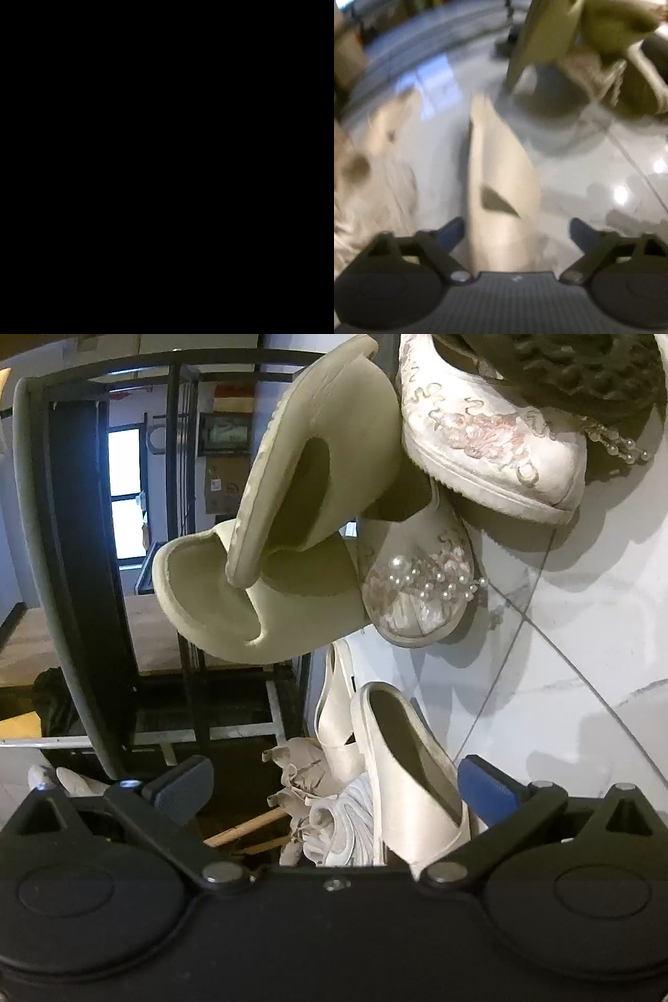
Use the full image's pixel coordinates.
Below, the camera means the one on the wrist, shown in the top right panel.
Find the depth of the spot at x=374, y=143.
[A] 196 mm
[B] 289 mm

[B] 289 mm

From where this photo was taken, how far away is the spot at x=512, y=275?
[A] 159 mm
[B] 258 mm
[C] 60 mm
[D] 98 mm

[C] 60 mm

Give the depth of the spot at x=628, y=224 relative to the camera.
[A] 180 mm
[B] 362 mm

[A] 180 mm

Please give distance of the spot at x=374, y=143 from the spot at x=434, y=141.
[A] 119 mm
[B] 55 mm

[A] 119 mm

The spot at x=466, y=128 and the spot at x=576, y=195: which of them is farther from the lens?
[A] the spot at x=576, y=195
[B] the spot at x=466, y=128

[B] the spot at x=466, y=128

distance from camera to the spot at x=434, y=141?
[A] 309 mm
[B] 552 mm

[A] 309 mm

Estimate the distance between the camera and the spot at x=642, y=119.
[A] 151 mm
[B] 93 mm
[C] 58 mm
[D] 244 mm

[D] 244 mm

